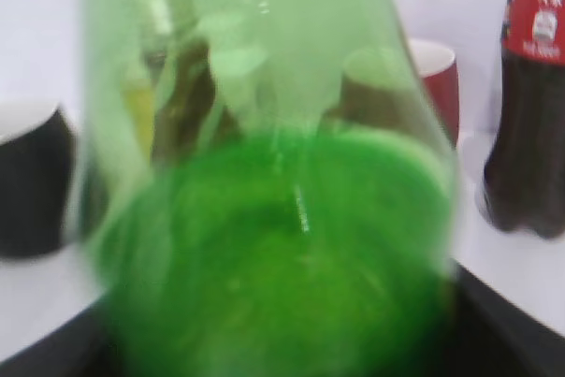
Would a robot be mistaken if it reported that the red mug appears left of the cola bottle at column 539, row 170 in the camera image?
No.
After rotating the photo 90 degrees clockwise, is the red mug lower or higher than the cola bottle at column 539, row 170?
Higher.
If the gripper ignored the item closer to the image's top edge, which of the cola bottle at column 539, row 170 or the red mug would it pick?
The cola bottle.
If a gradient fades the image to black at its top edge, which of the red mug or the cola bottle at column 539, row 170 would be dimmed more?
The red mug.
